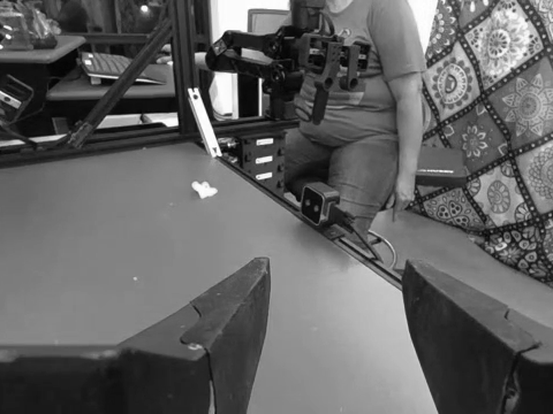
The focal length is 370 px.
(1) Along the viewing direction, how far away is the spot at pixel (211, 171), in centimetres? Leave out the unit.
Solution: 64.6
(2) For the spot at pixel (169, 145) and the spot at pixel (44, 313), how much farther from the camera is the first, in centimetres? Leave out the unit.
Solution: 41.2
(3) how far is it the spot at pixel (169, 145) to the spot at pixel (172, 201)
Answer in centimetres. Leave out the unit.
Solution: 24.9
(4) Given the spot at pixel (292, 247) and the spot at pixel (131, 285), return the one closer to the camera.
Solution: spot at pixel (131, 285)
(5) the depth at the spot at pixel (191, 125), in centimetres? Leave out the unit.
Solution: 79.5
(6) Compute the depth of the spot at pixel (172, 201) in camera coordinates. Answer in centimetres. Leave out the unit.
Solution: 54.6
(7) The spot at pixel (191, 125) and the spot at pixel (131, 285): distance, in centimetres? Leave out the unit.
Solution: 48.3
